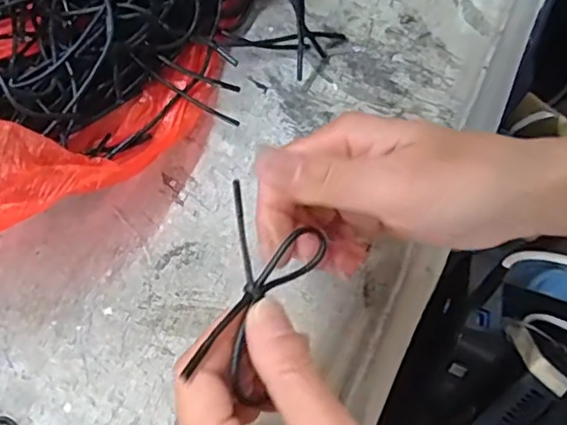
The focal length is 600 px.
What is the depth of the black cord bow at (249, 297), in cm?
23.1
